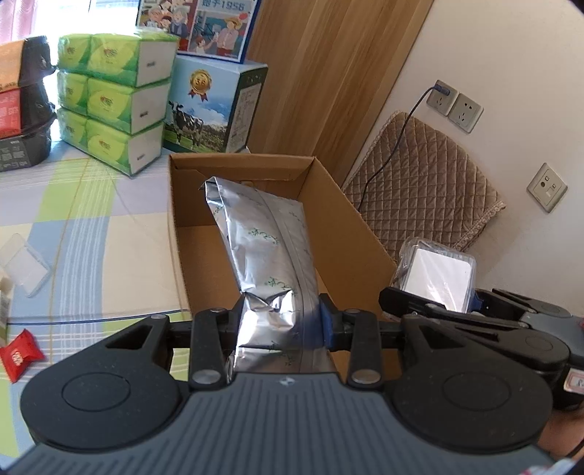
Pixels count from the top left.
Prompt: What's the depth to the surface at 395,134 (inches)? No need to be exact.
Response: 28in.

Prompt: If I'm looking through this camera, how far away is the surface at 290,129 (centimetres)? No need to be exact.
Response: 73cm.

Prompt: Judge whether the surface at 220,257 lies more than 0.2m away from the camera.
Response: Yes.

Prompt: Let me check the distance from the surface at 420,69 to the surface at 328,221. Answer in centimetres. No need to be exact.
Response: 65cm.

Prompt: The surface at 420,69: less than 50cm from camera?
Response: No.

